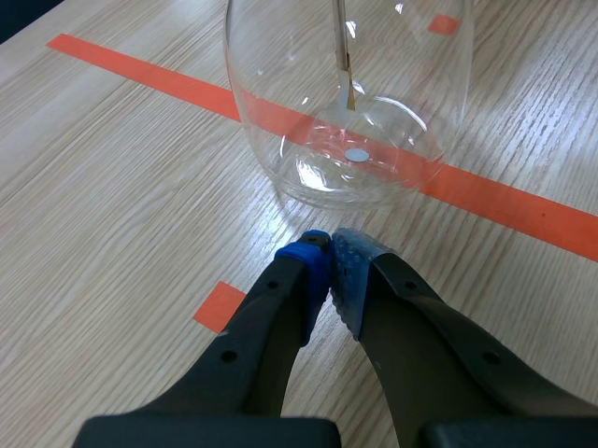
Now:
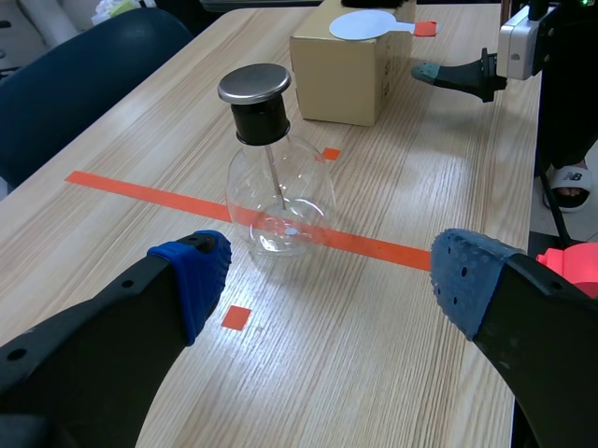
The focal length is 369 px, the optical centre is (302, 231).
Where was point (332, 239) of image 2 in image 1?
[437, 181]
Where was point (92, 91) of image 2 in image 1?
out of view
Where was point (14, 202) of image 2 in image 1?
out of view
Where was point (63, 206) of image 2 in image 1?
[31, 81]
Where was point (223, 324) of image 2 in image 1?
[197, 316]
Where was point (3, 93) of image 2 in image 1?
out of view
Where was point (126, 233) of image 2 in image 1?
[96, 128]
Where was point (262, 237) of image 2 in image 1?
[300, 160]
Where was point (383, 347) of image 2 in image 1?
out of view
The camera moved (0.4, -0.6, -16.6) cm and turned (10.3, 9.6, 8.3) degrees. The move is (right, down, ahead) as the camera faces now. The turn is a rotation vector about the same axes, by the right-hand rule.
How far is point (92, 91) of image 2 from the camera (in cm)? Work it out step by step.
In image 1: out of view, so can't triangulate
Depth ≈ 60.6 cm
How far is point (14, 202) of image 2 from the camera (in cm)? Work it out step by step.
In image 1: out of view, so can't triangulate
Depth ≈ 46.3 cm
